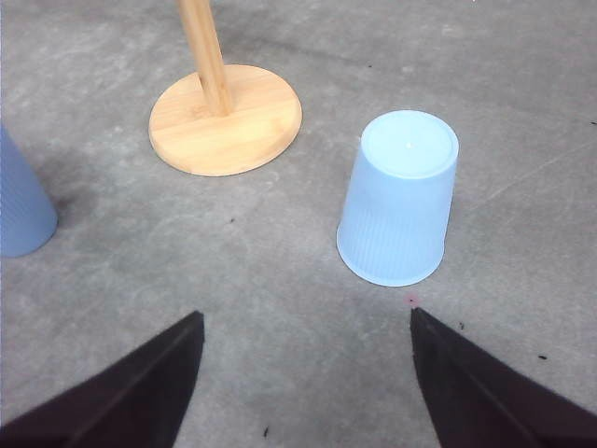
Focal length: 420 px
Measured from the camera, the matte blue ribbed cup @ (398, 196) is 247 mm away.
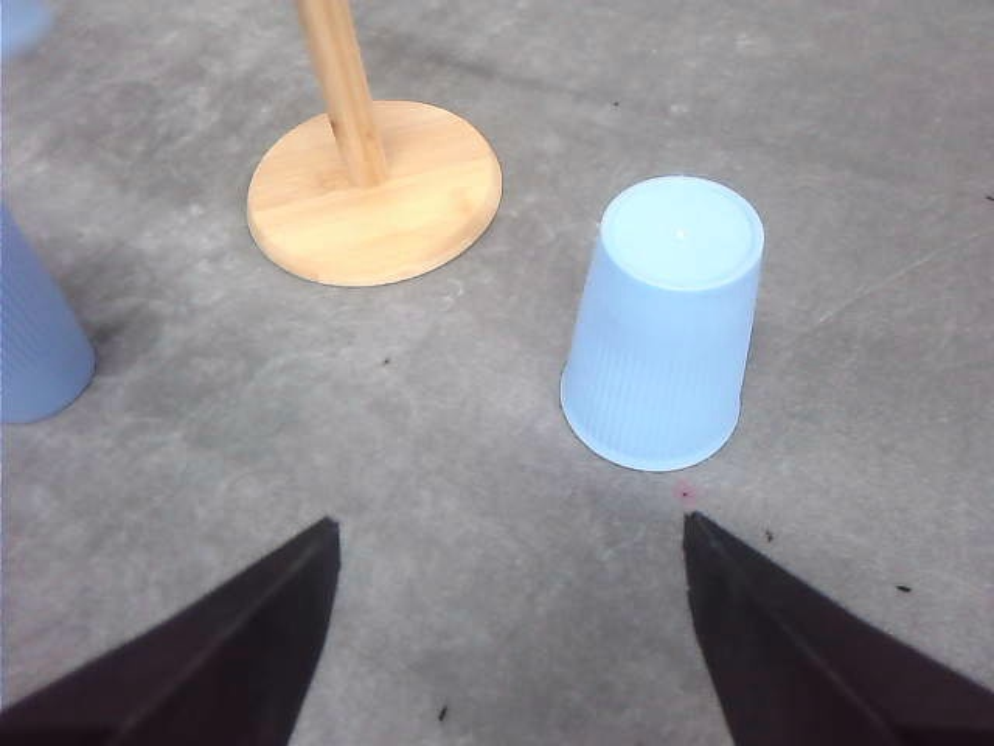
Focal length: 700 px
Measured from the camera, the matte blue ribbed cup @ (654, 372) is 266 mm away.
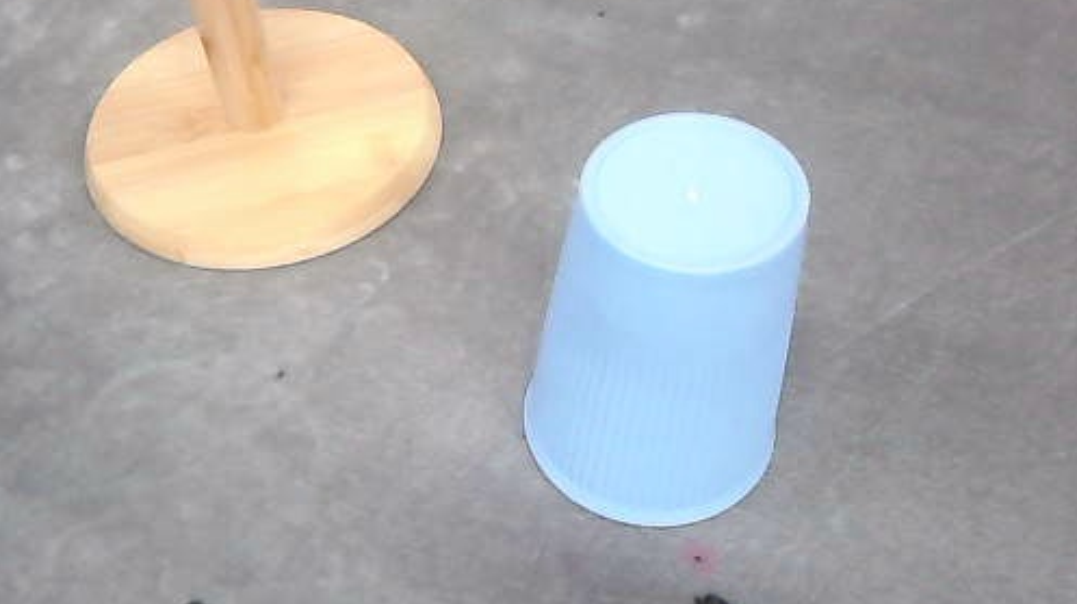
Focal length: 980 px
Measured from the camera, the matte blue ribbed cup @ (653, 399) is 270 mm away.
